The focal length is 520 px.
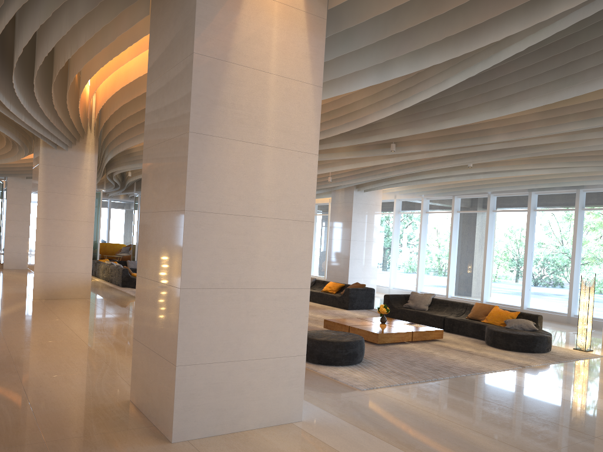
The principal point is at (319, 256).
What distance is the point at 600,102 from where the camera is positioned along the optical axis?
22.3 feet

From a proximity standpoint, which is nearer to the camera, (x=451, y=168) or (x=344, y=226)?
(x=451, y=168)

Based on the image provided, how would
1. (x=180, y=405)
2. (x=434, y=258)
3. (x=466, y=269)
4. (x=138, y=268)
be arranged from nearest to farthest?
(x=180, y=405)
(x=138, y=268)
(x=466, y=269)
(x=434, y=258)

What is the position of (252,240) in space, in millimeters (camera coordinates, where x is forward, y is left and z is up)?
(4516, 577, 136)

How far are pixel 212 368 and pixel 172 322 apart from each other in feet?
1.67

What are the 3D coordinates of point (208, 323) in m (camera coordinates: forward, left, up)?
(4.33, 0.92, -0.56)

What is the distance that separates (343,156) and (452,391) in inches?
231

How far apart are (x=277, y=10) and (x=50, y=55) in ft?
22.2

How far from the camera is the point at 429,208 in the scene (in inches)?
711

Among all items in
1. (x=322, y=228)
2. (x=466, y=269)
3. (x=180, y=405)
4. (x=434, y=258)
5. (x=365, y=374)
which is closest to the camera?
(x=180, y=405)

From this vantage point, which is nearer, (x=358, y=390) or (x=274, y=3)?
(x=274, y=3)

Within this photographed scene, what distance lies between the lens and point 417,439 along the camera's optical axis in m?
4.61

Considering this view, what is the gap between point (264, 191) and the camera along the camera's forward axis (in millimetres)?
4557

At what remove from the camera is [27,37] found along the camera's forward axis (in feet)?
17.9

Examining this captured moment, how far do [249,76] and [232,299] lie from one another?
1.89 meters

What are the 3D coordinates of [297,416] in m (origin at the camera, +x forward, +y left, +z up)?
(4.87, 0.21, -1.50)

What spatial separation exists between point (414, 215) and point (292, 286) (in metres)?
14.4

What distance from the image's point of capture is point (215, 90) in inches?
167

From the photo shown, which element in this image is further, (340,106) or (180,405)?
(340,106)

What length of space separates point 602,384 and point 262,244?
5.41m

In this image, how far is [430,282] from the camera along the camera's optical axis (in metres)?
17.9

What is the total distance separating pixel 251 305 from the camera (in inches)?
179

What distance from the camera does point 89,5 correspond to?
4.77m
